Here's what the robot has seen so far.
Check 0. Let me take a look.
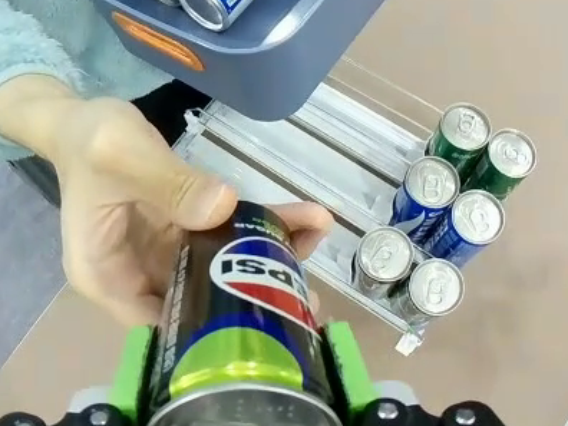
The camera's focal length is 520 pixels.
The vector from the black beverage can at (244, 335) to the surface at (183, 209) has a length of eighty-two millimetres.
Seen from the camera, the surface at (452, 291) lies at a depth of four hundred fifty-one millimetres.
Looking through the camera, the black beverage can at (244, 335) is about one hundred sixteen millimetres away.
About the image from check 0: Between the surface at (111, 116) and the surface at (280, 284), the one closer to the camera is the surface at (280, 284).
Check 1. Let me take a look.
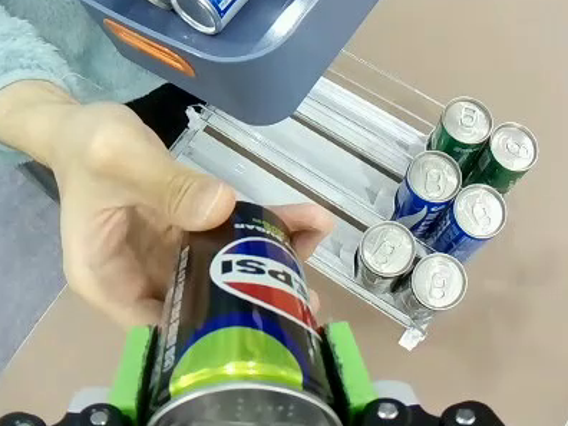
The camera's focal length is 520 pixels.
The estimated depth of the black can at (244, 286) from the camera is one hundred thirty-seven millimetres.
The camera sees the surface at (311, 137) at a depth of six hundred thirty-five millimetres.
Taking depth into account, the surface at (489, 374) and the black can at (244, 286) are five hundred two millimetres apart.
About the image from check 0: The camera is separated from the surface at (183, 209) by one hundred eighty-seven millimetres.
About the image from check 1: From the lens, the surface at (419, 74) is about six hundred fifty-seven millimetres away.
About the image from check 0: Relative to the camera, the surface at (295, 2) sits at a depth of three hundred eighty-six millimetres.
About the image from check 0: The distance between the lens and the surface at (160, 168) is one hundred ninety-five millimetres.
